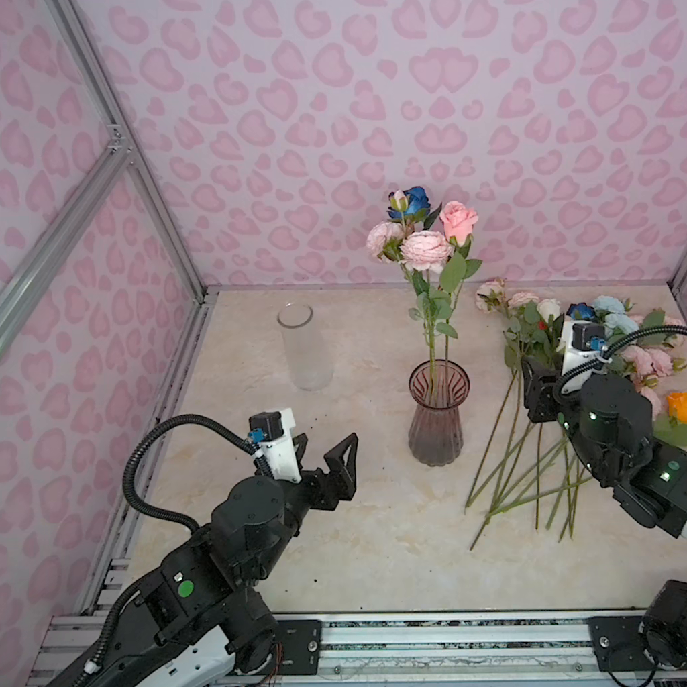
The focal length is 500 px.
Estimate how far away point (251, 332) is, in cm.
116.7
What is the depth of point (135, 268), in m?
1.02
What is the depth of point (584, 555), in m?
0.84
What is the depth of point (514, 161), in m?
1.02
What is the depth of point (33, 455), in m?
0.75
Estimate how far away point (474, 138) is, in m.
0.99
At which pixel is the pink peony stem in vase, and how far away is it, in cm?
(418, 251), 72.0 cm
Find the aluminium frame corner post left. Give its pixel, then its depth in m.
(84, 43), 0.815 m
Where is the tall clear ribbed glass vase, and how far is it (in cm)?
(297, 315), 91.8 cm
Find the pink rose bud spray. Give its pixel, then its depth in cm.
(492, 295), 116.7 cm
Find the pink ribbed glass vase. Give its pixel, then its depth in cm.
(439, 386), 84.8 cm
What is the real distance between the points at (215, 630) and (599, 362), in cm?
58.2
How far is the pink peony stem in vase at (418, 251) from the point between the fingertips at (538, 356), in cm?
23.3
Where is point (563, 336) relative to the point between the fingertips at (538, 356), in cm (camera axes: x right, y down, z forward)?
0.7, -3.1, -9.6
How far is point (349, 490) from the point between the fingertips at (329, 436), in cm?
10.2
